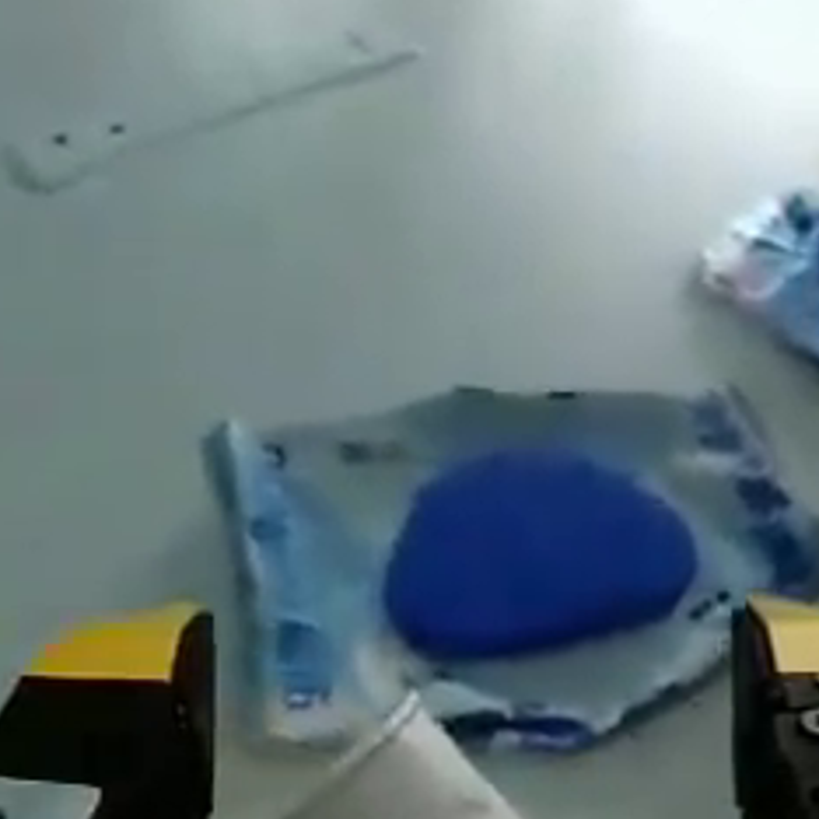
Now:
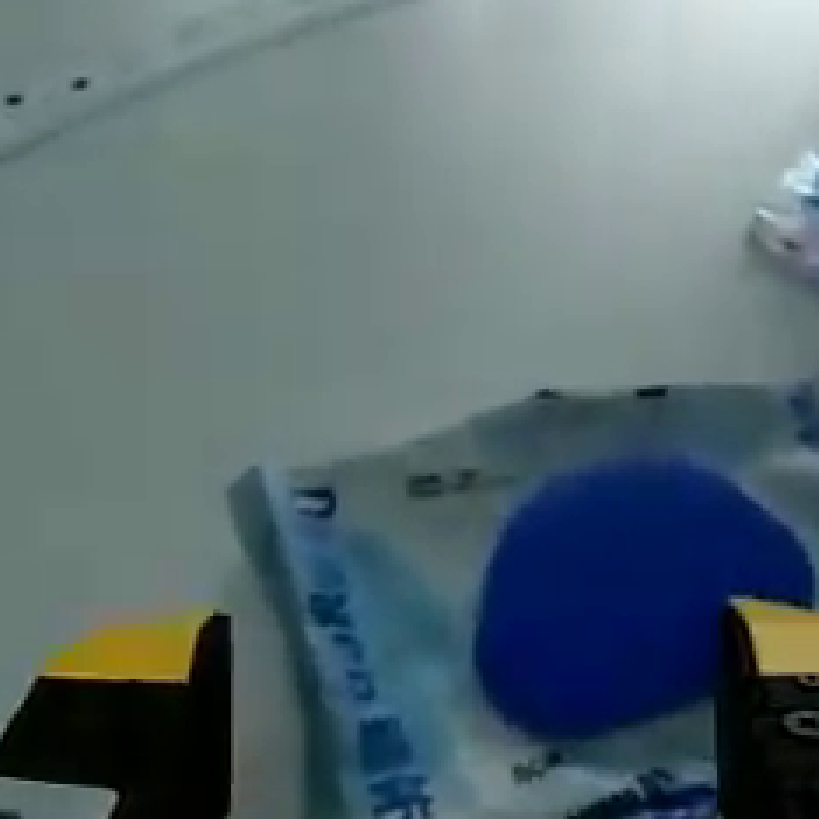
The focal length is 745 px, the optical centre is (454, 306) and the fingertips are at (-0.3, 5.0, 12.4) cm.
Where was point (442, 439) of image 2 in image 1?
[377, 419]
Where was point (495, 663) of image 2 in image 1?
[402, 597]
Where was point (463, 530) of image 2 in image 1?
[386, 492]
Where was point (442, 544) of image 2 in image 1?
[367, 500]
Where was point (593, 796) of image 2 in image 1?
[465, 708]
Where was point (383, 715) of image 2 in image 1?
[301, 621]
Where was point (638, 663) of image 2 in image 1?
[529, 612]
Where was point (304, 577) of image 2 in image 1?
[251, 505]
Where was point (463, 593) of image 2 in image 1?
[382, 540]
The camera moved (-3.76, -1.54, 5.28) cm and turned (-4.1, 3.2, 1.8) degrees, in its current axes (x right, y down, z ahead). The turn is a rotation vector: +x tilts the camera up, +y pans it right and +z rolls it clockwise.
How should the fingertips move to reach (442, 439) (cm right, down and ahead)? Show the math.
In image 1: (377, 419)
Lens distortion: small
Without the rotation = (377, 419) rotated by (4.1, -3.2, -1.8) degrees = (338, 369)
Parallax in x = 338 - 442 = -104 px
Pixels from centre = 338 - 454 = -116 px
Depth = (focal length * move right - pixels from centre * move ahead) / parallax = (745 * (-3.76) - (-116) * 5.28) / (-104) = (-2801.2 - (-612.48)) / (-104) = -2188.72 / (-104) = 21.0 cm
Right of the camera = (x - centre x) * depth / focal length = (442 - 454) * 21.0 / 745 = -0.3 cm
Down from the camera = (y - centre y) * depth / focal length = (439 - 306) * 21.0 / 745 = 3.7 cm
Offset = (right, down, depth) - fingertips = (-0.3, 3.7, 21.0) - (-0.3, 5.0, 12.4) = (0.0, -1.3, 8.6) cm
Between the fingers? no
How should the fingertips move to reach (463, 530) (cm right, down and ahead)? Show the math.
In image 1: (386, 492)
Lens distortion: small
Without the rotation = (386, 492) rotated by (4.1, -3.2, -1.8) degrees = (350, 440)
Parallax in x = 350 - 463 = -113 px
Pixels from centre = 350 - 454 = -104 px
Depth = (focal length * move right - pixels from centre * move ahead) / parallax = (745 * (-3.76) - (-104) * 5.28) / (-113) = (-2801.2 - (-549.12)) / (-113) = -2252.08 / (-113) = 19.9 cm
Right of the camera ≈ 0.2 cm
Down from the camera ≈ 6.2 cm
Offset = (right, down, depth) - fingertips = (0.2, 6.2, 19.9) - (-0.3, 5.0, 12.4) = (0.5, 1.2, 7.5) cm
Between the fingers? no
